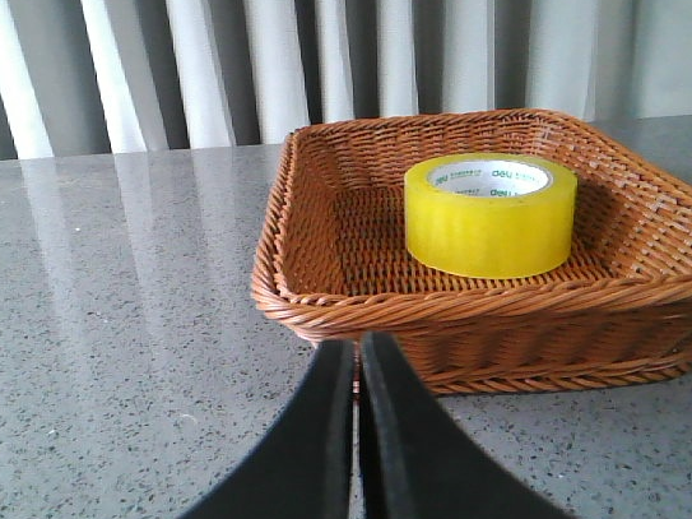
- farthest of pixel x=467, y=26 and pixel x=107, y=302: pixel x=467, y=26
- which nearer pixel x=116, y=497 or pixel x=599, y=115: pixel x=116, y=497
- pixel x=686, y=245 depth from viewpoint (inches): 13.0
